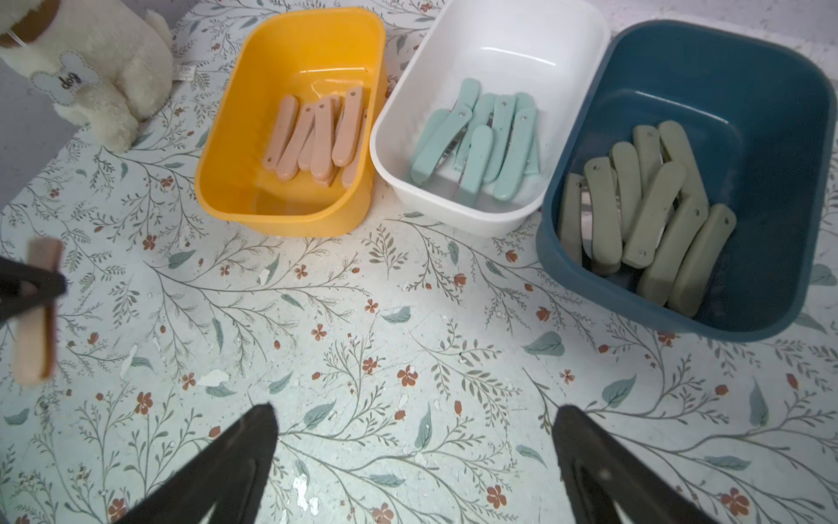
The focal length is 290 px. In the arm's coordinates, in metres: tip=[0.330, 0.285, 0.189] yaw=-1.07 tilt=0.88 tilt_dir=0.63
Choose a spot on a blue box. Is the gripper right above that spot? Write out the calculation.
Blue box: pixel (726, 68)
Going straight down, the gripper lands at: (445, 403)
Error right in the picture ≈ 0.263 m
Error up in the picture ≈ 0.261 m
Picture right, in the arm's axes = (cos(yaw), sin(yaw)) = (cos(-1.07), sin(-1.07)) = (0.480, -0.877)
Picture up, in the arm's axes = (-sin(yaw), cos(yaw)) = (0.877, 0.480)
Move = error right * picture right + error up * picture up = 0.263 * (0.480, -0.877) + 0.261 * (0.877, 0.480) = (0.355, -0.105) m
New position = tip + move = (0.330, 0.285) + (0.355, -0.105) = (0.685, 0.180) m
Distance to move = sqrt(0.355^2 + (-0.105)^2) = 0.370 m
Lined up (within 0.02 m)? 0.370 >= 0.02, so no
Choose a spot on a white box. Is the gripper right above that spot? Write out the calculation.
White box: pixel (512, 41)
Going straight down, the gripper lands at: (445, 403)
Error right in the picture ≈ 0.090 m
Error up in the picture ≈ 0.360 m
Picture right, in the arm's axes = (cos(yaw), sin(yaw)) = (cos(-1.07), sin(-1.07)) = (0.480, -0.877)
Picture up, in the arm's axes = (-sin(yaw), cos(yaw)) = (0.877, 0.480)
Move = error right * picture right + error up * picture up = 0.090 * (0.480, -0.877) + 0.360 * (0.877, 0.480) = (0.359, 0.094) m
New position = tip + move = (0.330, 0.285) + (0.359, 0.094) = (0.689, 0.379) m
Distance to move = sqrt(0.359^2 + 0.094^2) = 0.371 m
Lined up (within 0.02 m)? 0.371 >= 0.02, so no
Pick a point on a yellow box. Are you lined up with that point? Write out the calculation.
Yellow box: pixel (290, 31)
Going straight down, the gripper lands at: (445, 403)
Error right in the picture ≈ -0.169 m
Error up in the picture ≈ 0.373 m
Picture right, in the arm's axes = (cos(yaw), sin(yaw)) = (cos(-1.07), sin(-1.07)) = (0.480, -0.877)
Picture up, in the arm's axes = (-sin(yaw), cos(yaw)) = (0.877, 0.480)
Move = error right * picture right + error up * picture up = -0.169 * (0.480, -0.877) + 0.373 * (0.877, 0.480) = (0.246, 0.327) m
New position = tip + move = (0.330, 0.285) + (0.246, 0.327) = (0.576, 0.612) m
Distance to move = sqrt(0.246^2 + 0.327^2) = 0.409 m
Lined up (within 0.02 m)? 0.409 >= 0.02, so no
